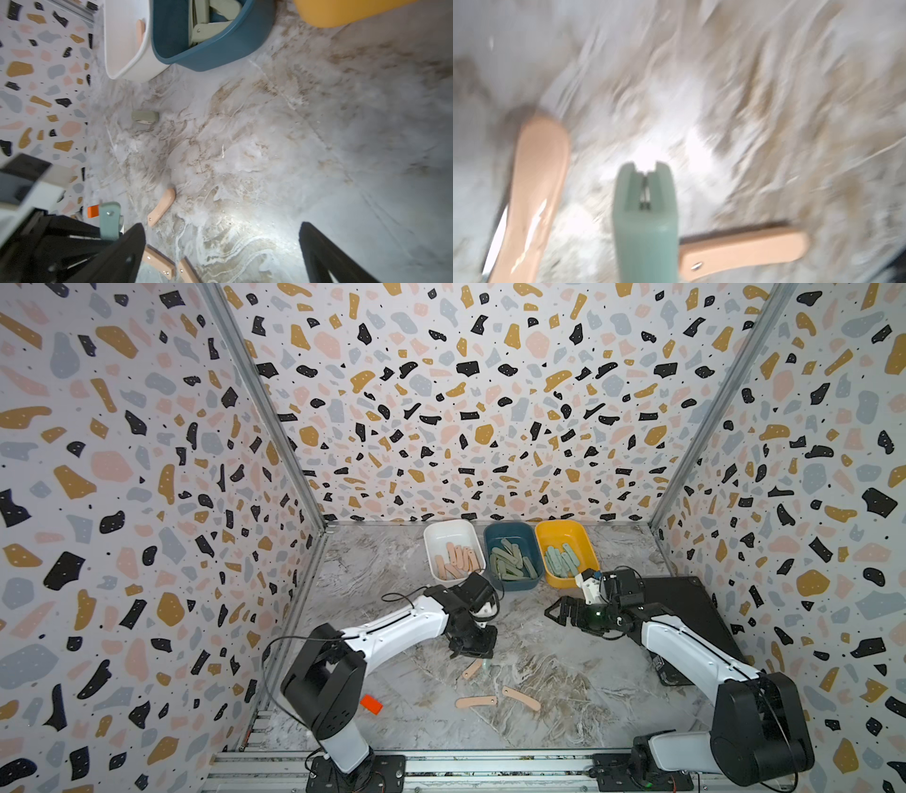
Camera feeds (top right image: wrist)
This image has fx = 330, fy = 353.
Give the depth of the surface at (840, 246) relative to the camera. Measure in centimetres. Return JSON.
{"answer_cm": 28.0}
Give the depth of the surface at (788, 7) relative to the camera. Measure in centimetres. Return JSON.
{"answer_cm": 19.6}
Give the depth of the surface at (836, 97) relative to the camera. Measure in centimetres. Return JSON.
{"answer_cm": 23.4}
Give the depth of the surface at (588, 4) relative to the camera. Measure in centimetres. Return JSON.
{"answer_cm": 14.2}
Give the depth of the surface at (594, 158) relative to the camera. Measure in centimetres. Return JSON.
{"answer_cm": 15.8}
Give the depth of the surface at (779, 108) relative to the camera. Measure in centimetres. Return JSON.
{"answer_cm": 21.1}
